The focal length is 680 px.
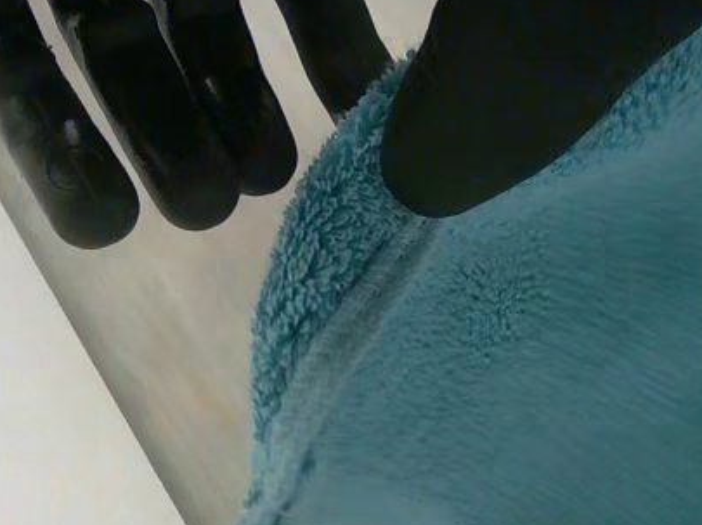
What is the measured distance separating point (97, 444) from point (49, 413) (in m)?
0.057

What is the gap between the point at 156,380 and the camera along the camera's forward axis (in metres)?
0.683

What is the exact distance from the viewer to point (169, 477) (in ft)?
2.139

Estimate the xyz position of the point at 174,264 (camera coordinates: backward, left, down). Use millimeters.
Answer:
(-701, 186, 2)

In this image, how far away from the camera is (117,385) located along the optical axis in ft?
2.322

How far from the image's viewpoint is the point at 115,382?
0.710 meters

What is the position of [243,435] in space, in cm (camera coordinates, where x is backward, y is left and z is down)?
(-62.1, 9.9, 15.8)

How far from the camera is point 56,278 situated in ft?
2.570

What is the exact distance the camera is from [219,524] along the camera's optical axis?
0.615 m

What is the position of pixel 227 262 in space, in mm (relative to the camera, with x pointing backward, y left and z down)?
(-668, 123, 0)

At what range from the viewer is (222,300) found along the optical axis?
0.663 meters

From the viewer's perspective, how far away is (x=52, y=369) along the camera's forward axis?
2.230 ft

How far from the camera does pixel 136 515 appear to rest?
2.022ft
